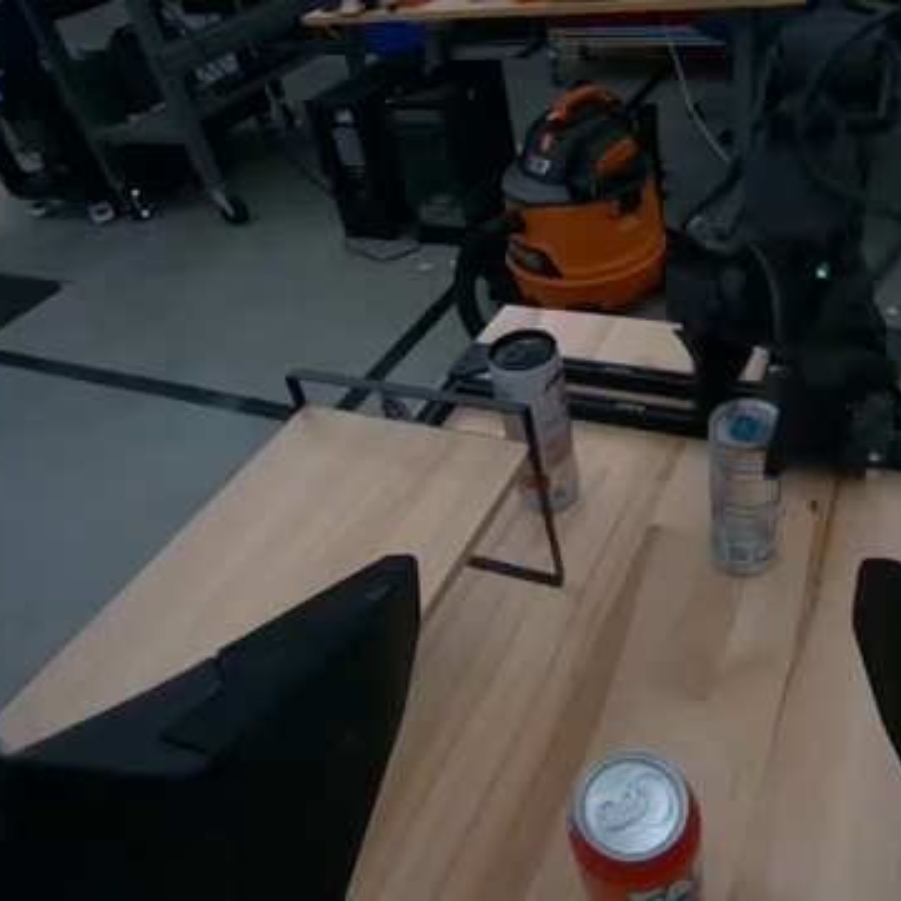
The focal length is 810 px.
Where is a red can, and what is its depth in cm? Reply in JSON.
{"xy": [634, 804], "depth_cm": 38.2}
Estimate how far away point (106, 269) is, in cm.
341.4
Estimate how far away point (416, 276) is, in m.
3.02
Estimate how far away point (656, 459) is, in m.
0.75
